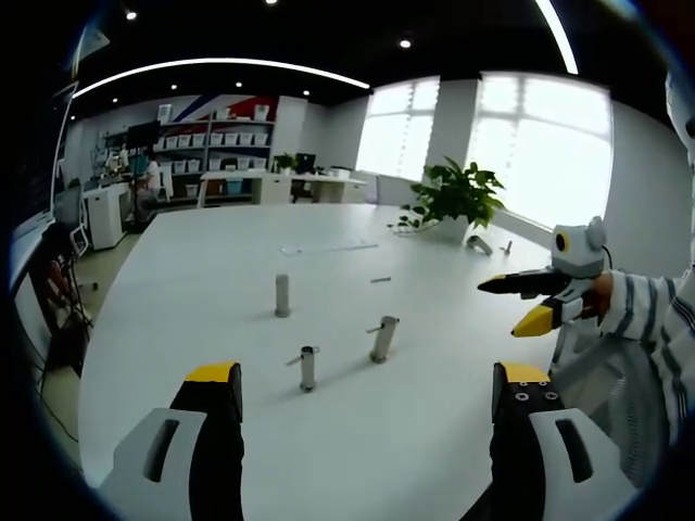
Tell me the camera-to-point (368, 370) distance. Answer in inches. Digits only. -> 10.6
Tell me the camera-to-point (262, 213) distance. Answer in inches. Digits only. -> 33.6
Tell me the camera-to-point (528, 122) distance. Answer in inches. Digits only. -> 66.2
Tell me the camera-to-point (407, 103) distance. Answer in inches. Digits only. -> 121.0
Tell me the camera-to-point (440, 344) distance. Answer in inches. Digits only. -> 13.2
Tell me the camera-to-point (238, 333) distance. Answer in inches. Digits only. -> 10.9
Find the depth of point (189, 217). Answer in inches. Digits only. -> 27.2
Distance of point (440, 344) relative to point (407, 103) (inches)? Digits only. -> 156.3
